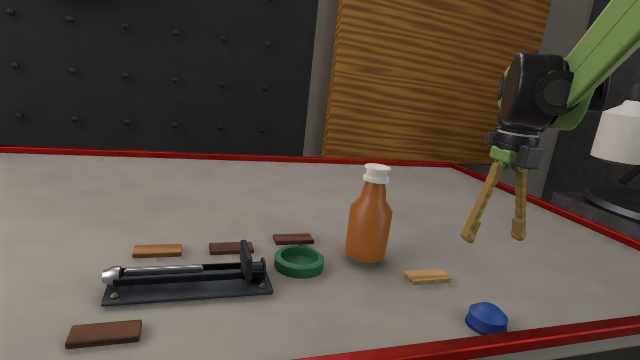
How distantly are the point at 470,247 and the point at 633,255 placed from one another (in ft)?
1.709

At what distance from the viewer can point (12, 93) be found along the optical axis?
181.2 cm

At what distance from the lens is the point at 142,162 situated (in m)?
1.587

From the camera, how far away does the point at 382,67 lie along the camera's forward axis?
7.567ft

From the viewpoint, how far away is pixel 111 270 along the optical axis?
0.725 meters

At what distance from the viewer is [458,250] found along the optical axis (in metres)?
1.102

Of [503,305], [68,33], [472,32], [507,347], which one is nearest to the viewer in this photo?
[507,347]

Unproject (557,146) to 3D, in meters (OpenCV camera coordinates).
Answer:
(1.754, -0.247, 3.006)

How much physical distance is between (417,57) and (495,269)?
5.371ft

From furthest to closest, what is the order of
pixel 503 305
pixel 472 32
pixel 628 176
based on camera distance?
1. pixel 472 32
2. pixel 628 176
3. pixel 503 305

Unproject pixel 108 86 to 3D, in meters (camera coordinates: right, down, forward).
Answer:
(-0.997, -0.441, 1.918)

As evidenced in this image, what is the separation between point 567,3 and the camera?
2698 millimetres

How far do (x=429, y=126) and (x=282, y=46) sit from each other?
3.365 feet

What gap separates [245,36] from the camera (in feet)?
6.686

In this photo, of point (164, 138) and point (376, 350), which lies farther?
point (164, 138)

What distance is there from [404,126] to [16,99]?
1.976m

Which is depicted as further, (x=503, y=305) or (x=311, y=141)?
(x=311, y=141)

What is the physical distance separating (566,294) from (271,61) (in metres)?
1.682

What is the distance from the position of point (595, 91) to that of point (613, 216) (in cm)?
136.1

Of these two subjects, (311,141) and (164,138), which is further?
(311,141)

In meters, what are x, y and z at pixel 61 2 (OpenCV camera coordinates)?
(-1.124, -0.772, 1.770)

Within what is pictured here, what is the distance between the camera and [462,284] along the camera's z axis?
920 millimetres

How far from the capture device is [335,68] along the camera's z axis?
2.229 metres
